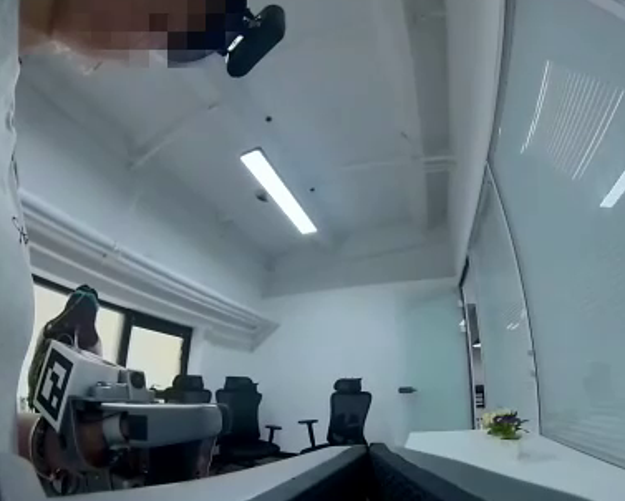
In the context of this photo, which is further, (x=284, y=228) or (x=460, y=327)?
(x=284, y=228)

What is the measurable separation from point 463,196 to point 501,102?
4.273ft

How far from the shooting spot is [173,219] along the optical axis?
3.037 metres

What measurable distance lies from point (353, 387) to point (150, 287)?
2475 millimetres

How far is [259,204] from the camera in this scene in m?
3.566

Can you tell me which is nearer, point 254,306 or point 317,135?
point 317,135

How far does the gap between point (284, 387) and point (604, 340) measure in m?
3.626

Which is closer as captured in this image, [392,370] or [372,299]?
[392,370]

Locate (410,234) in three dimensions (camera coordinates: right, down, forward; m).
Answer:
(1.470, -0.287, 3.704)

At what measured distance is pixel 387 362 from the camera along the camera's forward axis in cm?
284.0

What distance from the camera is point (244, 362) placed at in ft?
12.011

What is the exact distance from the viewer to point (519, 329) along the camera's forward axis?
0.955 metres

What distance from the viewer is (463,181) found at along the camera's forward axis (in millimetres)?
2101

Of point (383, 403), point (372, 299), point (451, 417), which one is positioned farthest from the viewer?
point (372, 299)

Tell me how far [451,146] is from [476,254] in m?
1.273

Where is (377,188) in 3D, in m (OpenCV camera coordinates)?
(0.804, -0.825, 3.243)

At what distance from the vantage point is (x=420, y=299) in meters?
3.088

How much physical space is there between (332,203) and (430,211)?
1.415 meters

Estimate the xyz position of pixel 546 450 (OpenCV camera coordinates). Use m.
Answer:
(0.744, 0.609, 0.406)

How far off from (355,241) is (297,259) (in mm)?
1035

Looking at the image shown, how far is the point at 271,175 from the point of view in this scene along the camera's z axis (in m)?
2.381

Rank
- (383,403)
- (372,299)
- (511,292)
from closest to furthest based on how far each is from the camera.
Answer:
(511,292)
(383,403)
(372,299)

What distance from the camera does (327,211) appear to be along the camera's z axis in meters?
3.713
